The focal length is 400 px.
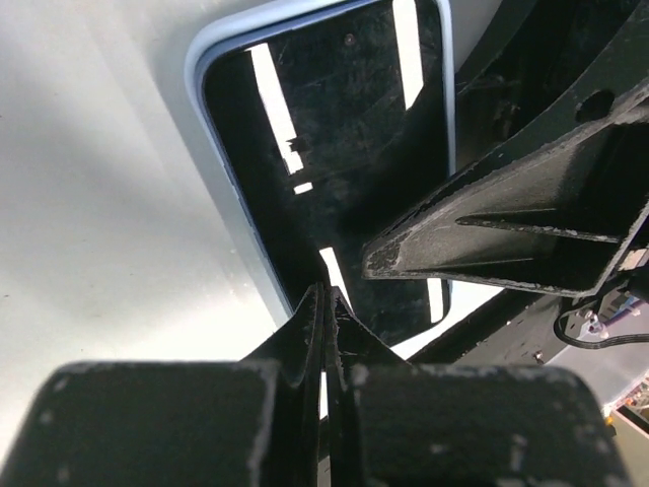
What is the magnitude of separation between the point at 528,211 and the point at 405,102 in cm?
5.4

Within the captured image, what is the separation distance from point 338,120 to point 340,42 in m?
0.02

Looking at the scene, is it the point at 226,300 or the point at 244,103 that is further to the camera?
the point at 226,300

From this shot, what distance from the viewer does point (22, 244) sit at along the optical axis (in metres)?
0.11

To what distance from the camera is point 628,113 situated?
10.0cm

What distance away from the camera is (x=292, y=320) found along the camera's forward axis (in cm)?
10.6

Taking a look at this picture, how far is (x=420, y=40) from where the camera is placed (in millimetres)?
120

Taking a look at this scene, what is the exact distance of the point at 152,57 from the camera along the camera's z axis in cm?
10.7

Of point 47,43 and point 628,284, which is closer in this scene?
point 47,43

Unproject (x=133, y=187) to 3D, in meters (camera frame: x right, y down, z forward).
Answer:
(-0.060, -0.018, 0.121)

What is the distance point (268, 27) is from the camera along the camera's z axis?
10.4cm

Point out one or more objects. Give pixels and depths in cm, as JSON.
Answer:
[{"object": "light blue phone case", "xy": [208, 61], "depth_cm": 10.2}]

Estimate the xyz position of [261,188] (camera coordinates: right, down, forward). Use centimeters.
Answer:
(-2.2, -1.9, 12.7)

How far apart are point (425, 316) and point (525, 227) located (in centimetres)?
7.7

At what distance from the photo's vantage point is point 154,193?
0.410ft

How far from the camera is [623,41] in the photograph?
0.332ft

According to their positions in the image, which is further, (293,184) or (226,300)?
(226,300)

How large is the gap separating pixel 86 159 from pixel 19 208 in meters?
0.02
